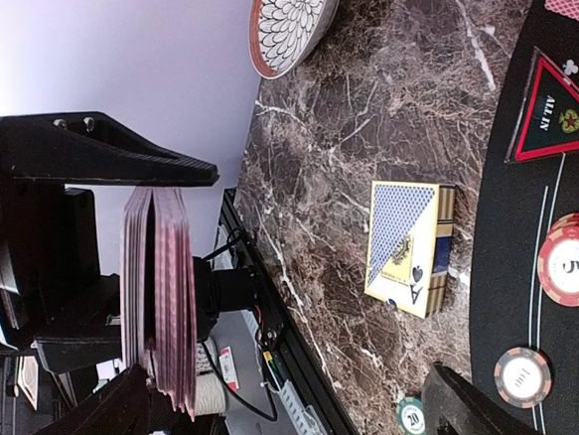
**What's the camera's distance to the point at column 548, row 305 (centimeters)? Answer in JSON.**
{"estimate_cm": 14.7}

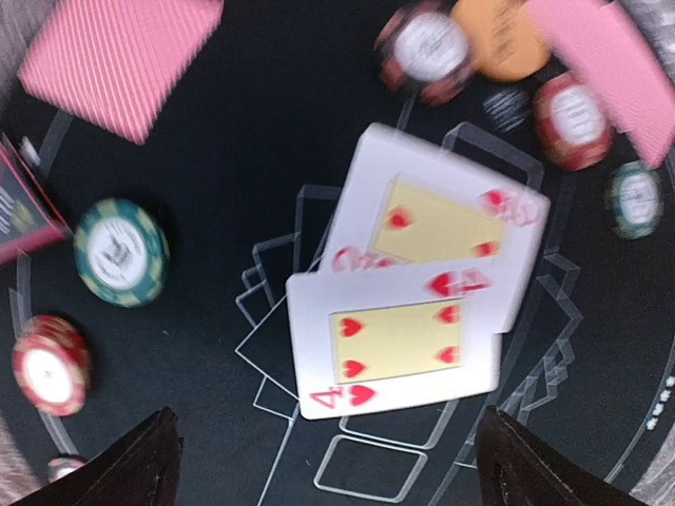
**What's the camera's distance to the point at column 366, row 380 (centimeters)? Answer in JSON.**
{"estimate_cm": 14.5}

